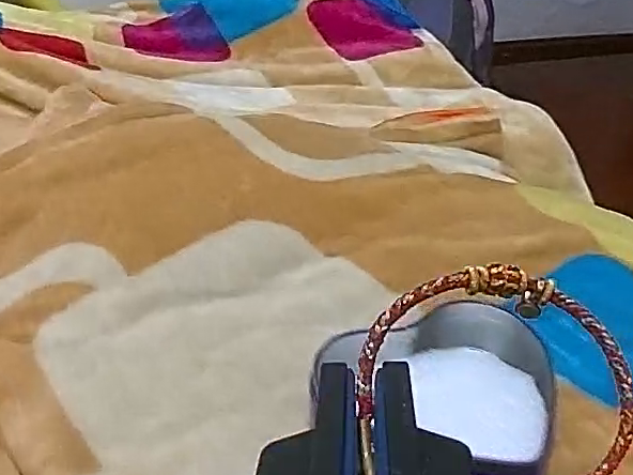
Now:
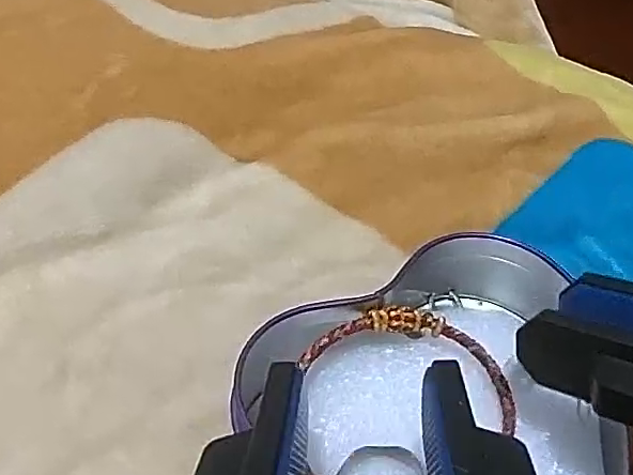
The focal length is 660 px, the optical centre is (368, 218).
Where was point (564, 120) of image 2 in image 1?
[559, 240]
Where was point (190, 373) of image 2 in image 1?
[285, 375]
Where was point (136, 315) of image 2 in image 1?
[253, 338]
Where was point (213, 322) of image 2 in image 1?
[303, 347]
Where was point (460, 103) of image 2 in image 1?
[486, 225]
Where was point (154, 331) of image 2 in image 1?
[264, 349]
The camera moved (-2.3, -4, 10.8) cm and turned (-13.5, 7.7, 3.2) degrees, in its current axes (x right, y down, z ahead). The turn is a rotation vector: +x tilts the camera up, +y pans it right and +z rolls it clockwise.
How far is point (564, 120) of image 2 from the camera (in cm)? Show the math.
Same point in image 1: (559, 240)
Lens distortion: too large to triangulate
Depth by eye ≈ 26.9 cm
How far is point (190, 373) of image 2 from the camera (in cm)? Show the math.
Same point in image 1: (285, 375)
Lens distortion: too large to triangulate
Depth by eye ≈ 18.2 cm
